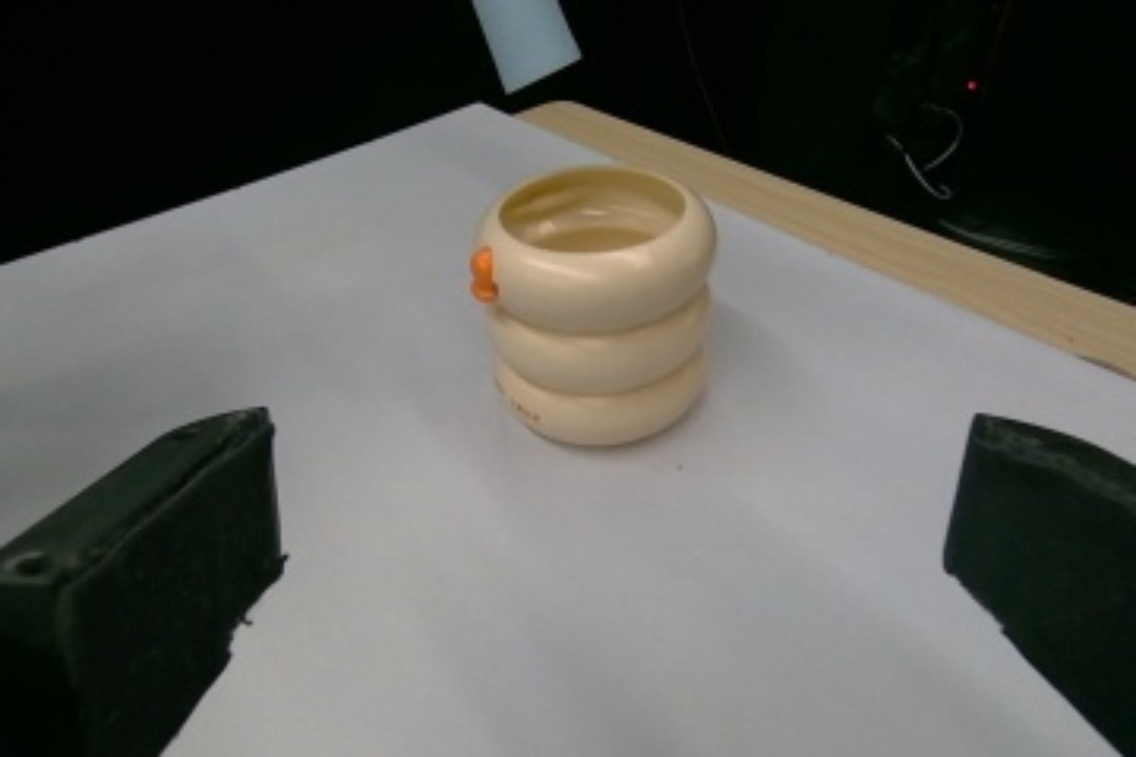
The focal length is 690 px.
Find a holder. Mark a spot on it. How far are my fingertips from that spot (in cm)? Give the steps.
Where the fingertips would meet: pixel (596, 418), depth ≈ 11.2 cm
Holder: pixel (601, 307), depth ≈ 26.0 cm
Ahead = object depth - fingertip depth = 26.0 - 11.2 = 14.8 cm
Right of the fingertips ≈ 1.3 cm
Down from the fingertips ≈ -3.3 cm
Total distance = √(ahead² + right² + down²) = √(14.8² + 1.3² + (-3.3)²) = 15.2 cm
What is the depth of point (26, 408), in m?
0.381
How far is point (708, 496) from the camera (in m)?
0.292
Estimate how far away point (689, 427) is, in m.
0.323
